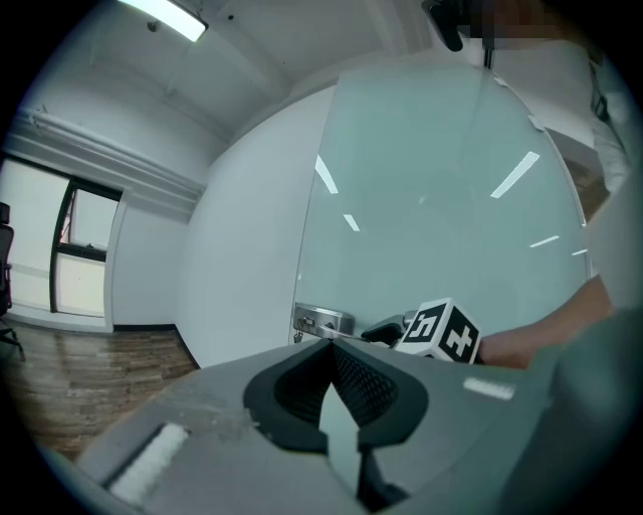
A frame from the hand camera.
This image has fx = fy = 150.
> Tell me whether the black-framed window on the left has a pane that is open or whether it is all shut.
One of its panes appears to be tilted open.
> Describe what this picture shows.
A wide-angle view past a dark gripper shows a pale green glass panel with a metal fitting, a person's arm beside a cube with black and white markers, and a white room with a window and a wood-look floor.
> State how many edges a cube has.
A cube has 12 edges.
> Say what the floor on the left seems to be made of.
It seems to be made of wood or wood-look planks.
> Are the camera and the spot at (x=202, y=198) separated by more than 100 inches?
No
